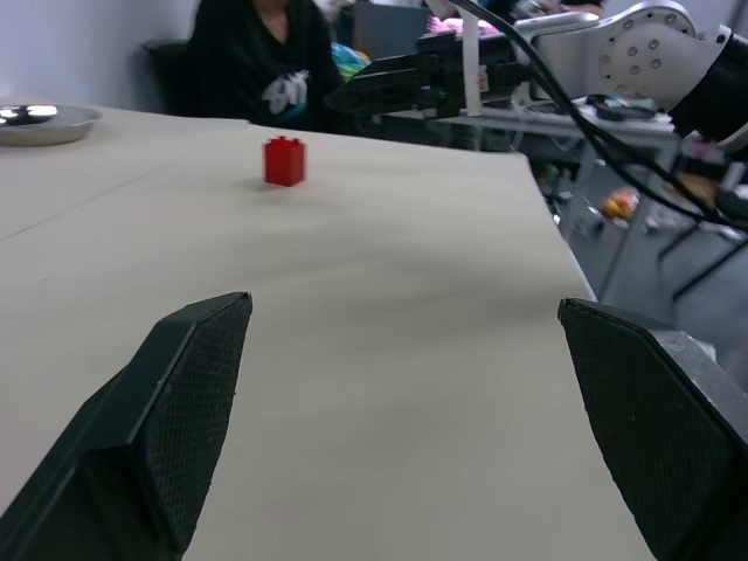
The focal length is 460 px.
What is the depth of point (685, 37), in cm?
27.4
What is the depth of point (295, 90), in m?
0.940
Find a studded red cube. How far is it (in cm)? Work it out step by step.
Position in the image: (284, 152)
Edge pixels: (285, 138), (285, 185)
Size in the image = 185 - 138 = 47 px
Real size ~ 4.5 cm
Depth = focal length * real size / size in the image = 460 * 4.5 / 47 = 44.0 cm
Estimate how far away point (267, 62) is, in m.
0.911
